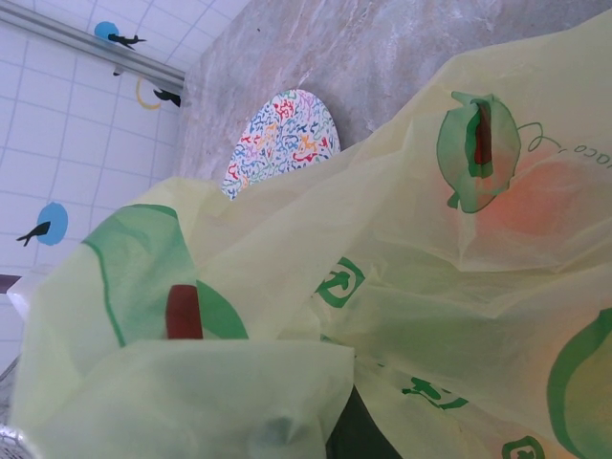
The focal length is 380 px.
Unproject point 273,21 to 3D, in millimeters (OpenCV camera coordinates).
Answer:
(-50, -285, 508)

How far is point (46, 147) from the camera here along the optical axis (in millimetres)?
720

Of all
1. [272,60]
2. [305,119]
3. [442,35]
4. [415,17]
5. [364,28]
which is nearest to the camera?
[442,35]

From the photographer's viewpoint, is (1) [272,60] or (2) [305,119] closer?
(2) [305,119]

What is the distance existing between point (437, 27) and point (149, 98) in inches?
29.33

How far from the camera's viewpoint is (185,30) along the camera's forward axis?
70.7 cm

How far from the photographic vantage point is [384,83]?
1.023 ft

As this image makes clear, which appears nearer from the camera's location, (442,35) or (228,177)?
(442,35)

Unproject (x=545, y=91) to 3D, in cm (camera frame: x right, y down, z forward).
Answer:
(12.1, -7.1, 18.9)

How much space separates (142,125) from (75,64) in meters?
0.168

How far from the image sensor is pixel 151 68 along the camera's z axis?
2.700 ft

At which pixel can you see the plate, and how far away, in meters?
[282,138], 0.425 meters

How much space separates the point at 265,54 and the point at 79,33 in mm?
484

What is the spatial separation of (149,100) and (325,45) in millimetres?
598

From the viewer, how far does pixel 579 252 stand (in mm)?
168

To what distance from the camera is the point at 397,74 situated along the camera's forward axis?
0.302 meters

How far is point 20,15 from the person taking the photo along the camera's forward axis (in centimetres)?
68.6

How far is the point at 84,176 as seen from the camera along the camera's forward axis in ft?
2.485
